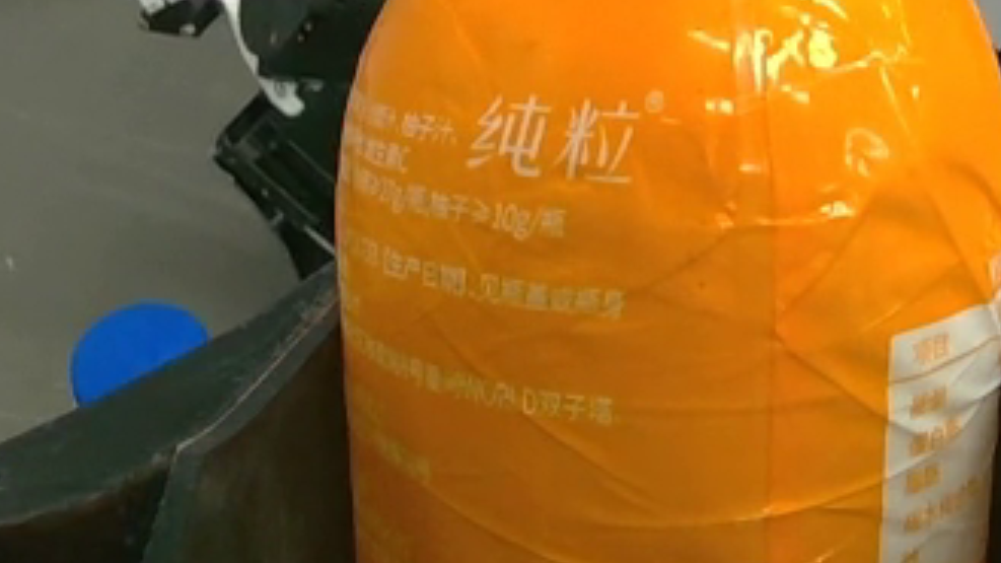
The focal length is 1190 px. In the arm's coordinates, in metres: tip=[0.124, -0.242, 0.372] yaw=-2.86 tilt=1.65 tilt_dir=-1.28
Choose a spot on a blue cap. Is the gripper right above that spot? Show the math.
Blue cap: at (147, 333)
Where the gripper would land: (674, 258)
Error right in the picture: about -0.103 m
Error up in the picture: about 0.059 m, ignoring height (the point only appears below the landing spot because of the viewpoint)
Picture right, in the arm's axes = (cos(yaw), sin(yaw)) = (cos(-2.86), sin(-2.86)) = (-0.961, -0.278)
Picture up, in the arm's axes = (-sin(yaw), cos(yaw)) = (0.278, -0.961)
Move = error right * picture right + error up * picture up = -0.103 * (-0.961, -0.278) + 0.059 * (0.278, -0.961) = (0.115, -0.028) m
New position = tip + move = (0.124, -0.242) + (0.115, -0.028) = (0.239, -0.270) m
Length of the move = sqrt(0.115^2 + (-0.028)^2) = 0.118 m
Lined up (within 0.02 m)? 0.118 >= 0.02, so no
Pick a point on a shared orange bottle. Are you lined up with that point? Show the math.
Shared orange bottle: at (683, 156)
Where the gripper would land: (674, 258)
Error right in the picture: about -0.008 m
Error up in the picture: about -0.035 m, ignoring height (the point only appears above the landing spot because of the viewpoint)
Picture right, in the arm's axes = (cos(yaw), sin(yaw)) = (cos(-2.86), sin(-2.86)) = (-0.961, -0.278)
Picture up, in the arm's axes = (-sin(yaw), cos(yaw)) = (0.278, -0.961)
Move = error right * picture right + error up * picture up = -0.008 * (-0.961, -0.278) + (-0.035) * (0.278, -0.961) = (-0.002, 0.036) m
New position = tip + move = (0.124, -0.242) + (-0.002, 0.036) = (0.122, -0.206) m
Length of the move = sqrt((-0.002)^2 + 0.036^2) = 0.036 m
Lined up (within 0.02 m)? 0.036 >= 0.02, so no
